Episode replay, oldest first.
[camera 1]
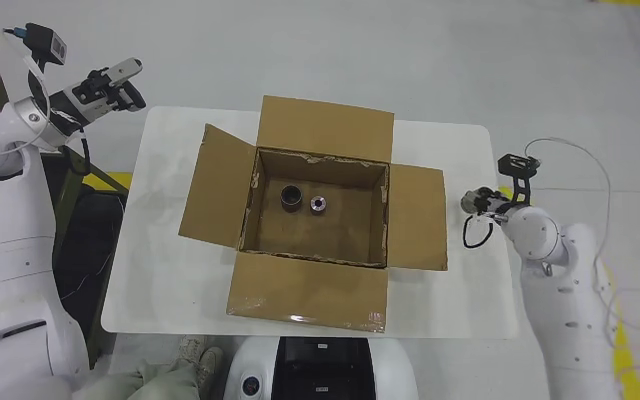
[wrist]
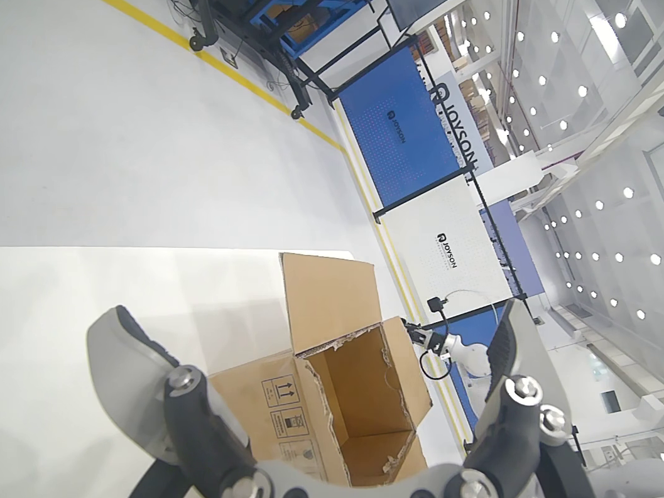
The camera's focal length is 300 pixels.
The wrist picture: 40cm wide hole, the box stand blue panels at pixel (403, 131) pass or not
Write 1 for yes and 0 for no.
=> 0
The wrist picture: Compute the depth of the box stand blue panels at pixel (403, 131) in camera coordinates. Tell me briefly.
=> That's 317cm.
